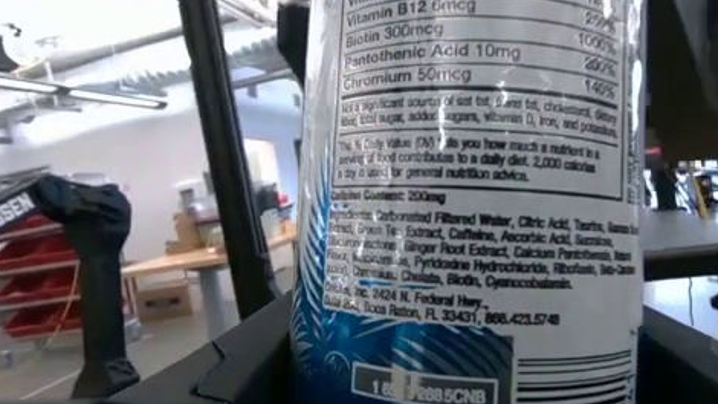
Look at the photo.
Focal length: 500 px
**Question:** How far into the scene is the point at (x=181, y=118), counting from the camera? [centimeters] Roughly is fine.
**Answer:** Approximately 512 cm.

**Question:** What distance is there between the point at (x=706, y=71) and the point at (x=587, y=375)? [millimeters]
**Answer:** 88 mm

